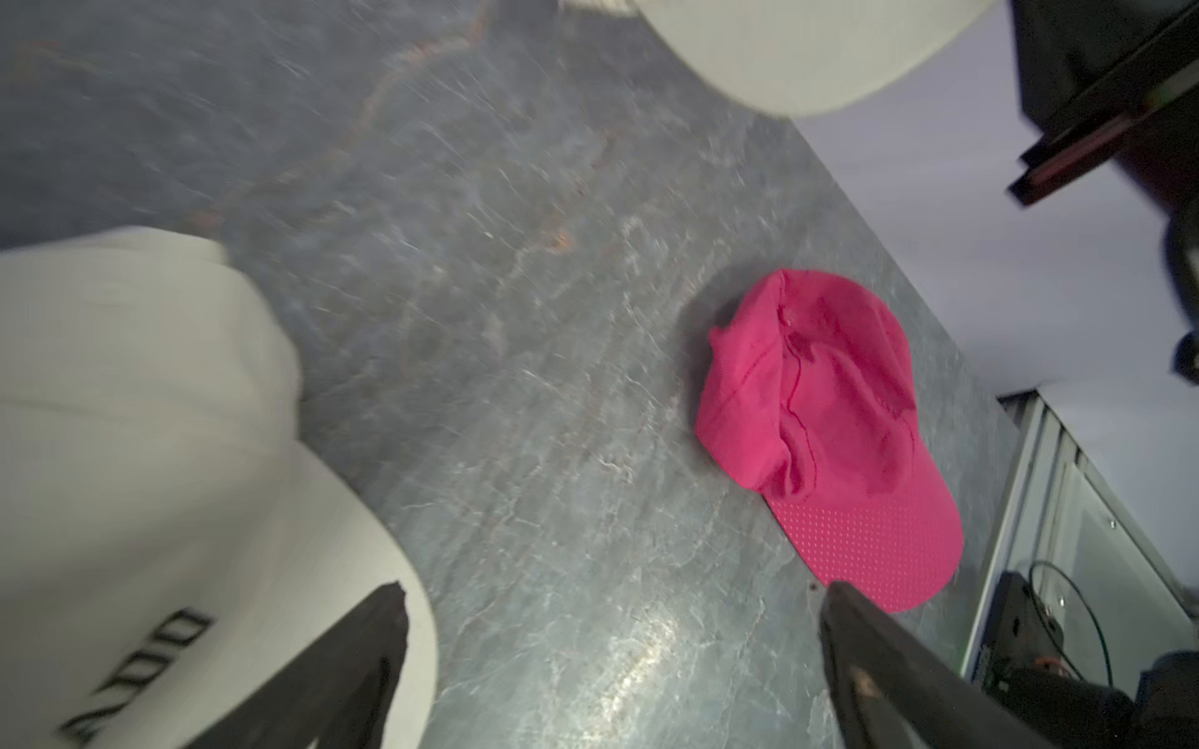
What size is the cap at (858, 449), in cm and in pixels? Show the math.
Actual size ≈ 24.0 cm
Edges: (738, 309), (957, 564)
Size in the image = sqrt((957 - 738)^2 + (564 - 309)^2) = 336 px
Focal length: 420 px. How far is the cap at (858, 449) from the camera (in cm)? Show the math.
Depth = focal length * actual size / size in the image = 420 * 24.0 / 336 = 30.0 cm
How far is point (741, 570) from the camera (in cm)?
26.2
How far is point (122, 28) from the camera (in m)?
0.212
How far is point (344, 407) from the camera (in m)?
0.204
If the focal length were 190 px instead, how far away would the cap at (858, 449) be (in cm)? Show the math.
Depth = focal length * actual size / size in the image = 190 * 24.0 / 336 = 13.6 cm
